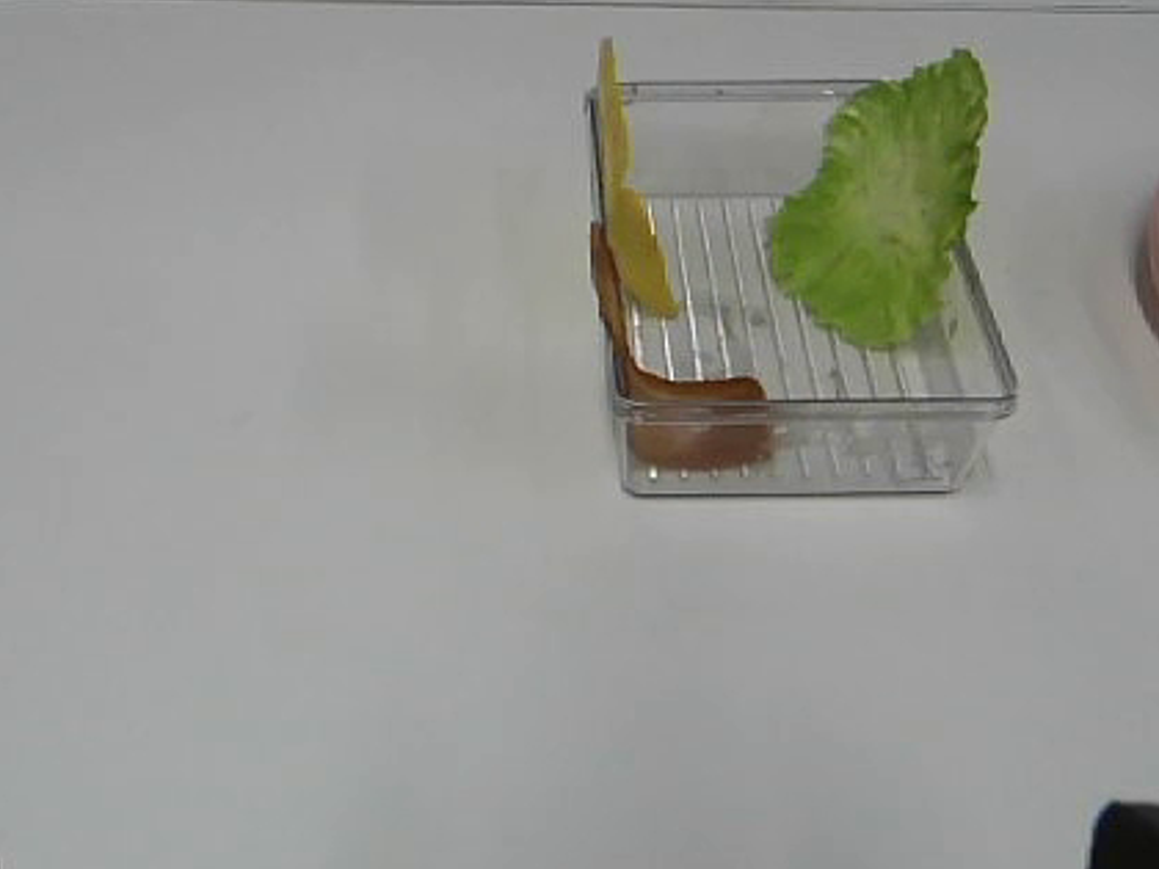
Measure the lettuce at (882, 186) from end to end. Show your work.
Actual size ≈ 10.0 cm
Endpoints: (835, 333), (922, 65)
Apparent size = √((922 - 835)² + (333 - 65)²) = 282 px
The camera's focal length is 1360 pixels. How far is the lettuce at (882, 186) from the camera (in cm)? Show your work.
Distance from the camera = focal length · actual size / apparent size = 1360 · 10.0 / 282 = 48.2 cm
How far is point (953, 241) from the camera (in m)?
0.50
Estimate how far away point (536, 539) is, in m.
0.46
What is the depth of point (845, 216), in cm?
51.9
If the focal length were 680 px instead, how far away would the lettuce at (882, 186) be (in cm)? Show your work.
Distance from the camera = focal length · actual size / apparent size = 680 · 10.0 / 282 = 24.1 cm
